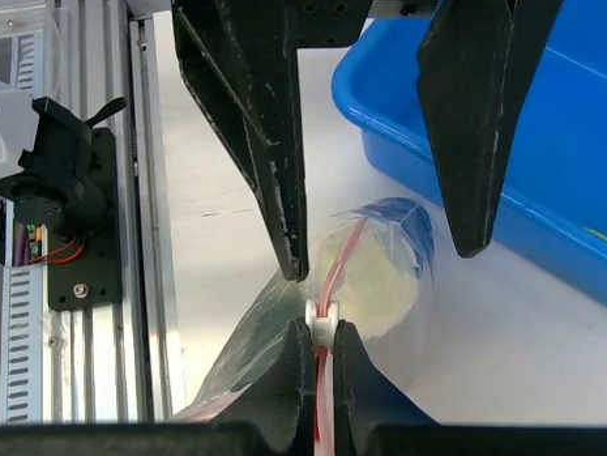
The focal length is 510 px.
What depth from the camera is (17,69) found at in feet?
2.055

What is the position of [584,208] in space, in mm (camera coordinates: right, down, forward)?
(290, -21, 513)

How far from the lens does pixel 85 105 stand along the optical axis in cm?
60.1

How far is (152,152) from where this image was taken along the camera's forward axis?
576 millimetres

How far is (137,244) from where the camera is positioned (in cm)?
53.8

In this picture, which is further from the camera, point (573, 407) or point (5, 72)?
point (5, 72)

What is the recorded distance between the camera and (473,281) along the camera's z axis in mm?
494

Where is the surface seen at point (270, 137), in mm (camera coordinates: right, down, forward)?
(-8, -21, 125)

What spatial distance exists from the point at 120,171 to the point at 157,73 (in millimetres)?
134

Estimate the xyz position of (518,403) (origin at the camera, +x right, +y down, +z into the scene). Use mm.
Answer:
(198, 160, 447)

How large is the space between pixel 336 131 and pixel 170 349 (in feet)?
0.940

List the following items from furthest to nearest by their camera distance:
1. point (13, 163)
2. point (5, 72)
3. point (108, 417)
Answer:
point (5, 72), point (108, 417), point (13, 163)

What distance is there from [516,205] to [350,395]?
0.344m

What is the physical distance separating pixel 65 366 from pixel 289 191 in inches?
17.38

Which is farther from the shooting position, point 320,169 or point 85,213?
point 320,169

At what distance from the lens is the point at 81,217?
496mm

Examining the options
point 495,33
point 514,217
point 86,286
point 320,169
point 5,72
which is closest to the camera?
point 495,33

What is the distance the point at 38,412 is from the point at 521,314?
1.525 feet

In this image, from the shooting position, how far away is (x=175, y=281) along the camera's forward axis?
1.682 feet

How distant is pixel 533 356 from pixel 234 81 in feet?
1.432

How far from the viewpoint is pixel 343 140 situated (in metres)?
0.564

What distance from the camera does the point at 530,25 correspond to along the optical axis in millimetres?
128

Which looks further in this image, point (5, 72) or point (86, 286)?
point (5, 72)
